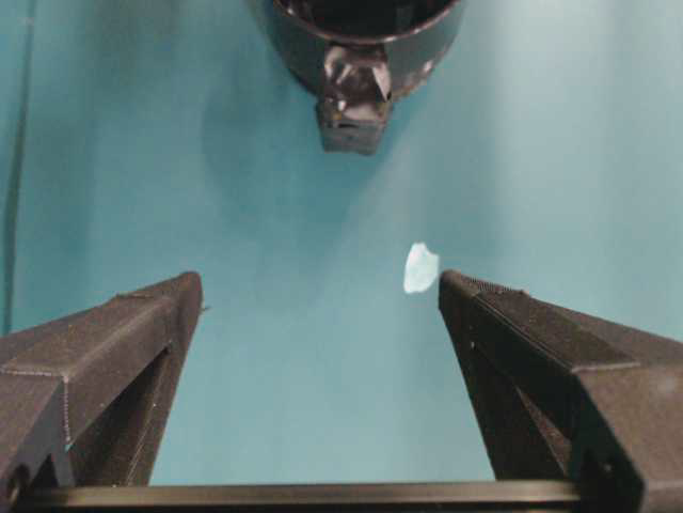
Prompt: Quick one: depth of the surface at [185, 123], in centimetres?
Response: 25.2 centimetres.

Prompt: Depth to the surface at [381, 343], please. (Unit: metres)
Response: 0.238 metres.

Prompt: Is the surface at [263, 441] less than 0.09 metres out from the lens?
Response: No.

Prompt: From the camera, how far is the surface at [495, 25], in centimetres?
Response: 25.5 centimetres.

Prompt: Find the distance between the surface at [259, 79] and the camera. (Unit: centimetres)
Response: 25.4 centimetres.

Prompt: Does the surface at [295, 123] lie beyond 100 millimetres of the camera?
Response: Yes.

